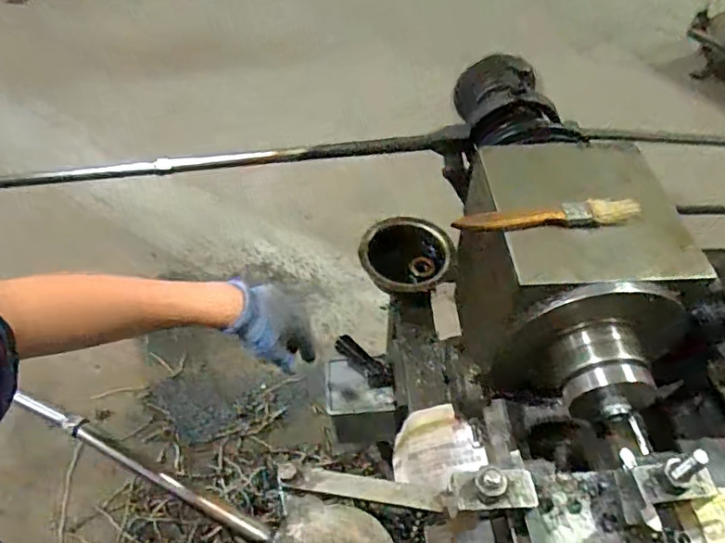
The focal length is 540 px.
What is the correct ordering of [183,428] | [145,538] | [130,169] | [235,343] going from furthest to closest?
[235,343] > [183,428] > [145,538] > [130,169]

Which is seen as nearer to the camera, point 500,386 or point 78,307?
point 78,307

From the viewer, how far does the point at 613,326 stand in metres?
0.43

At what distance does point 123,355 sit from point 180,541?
554 mm

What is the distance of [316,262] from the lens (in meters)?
1.79

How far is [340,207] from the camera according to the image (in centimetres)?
182.3

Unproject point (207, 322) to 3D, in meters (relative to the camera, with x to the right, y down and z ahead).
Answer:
(-0.151, 0.049, 0.520)

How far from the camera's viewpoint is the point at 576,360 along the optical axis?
0.42 metres

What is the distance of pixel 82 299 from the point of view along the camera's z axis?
0.46m

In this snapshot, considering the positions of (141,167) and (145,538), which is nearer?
(141,167)

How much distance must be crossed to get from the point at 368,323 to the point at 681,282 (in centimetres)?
117.5

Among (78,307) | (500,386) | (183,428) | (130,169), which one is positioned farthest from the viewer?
(183,428)

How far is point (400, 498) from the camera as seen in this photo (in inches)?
16.56

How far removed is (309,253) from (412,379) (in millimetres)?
1150

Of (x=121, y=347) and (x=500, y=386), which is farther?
(x=121, y=347)

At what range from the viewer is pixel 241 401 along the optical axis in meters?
1.45

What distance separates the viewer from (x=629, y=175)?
486mm

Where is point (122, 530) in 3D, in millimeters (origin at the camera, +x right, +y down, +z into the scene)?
(-549, 593, 1229)

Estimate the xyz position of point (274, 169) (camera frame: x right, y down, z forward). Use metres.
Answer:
(-0.288, -0.337, 1.763)

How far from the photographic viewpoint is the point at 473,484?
36.3 cm

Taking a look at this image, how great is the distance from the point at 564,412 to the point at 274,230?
141.6cm

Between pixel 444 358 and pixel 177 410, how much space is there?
983 mm

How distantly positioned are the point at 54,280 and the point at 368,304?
1166mm
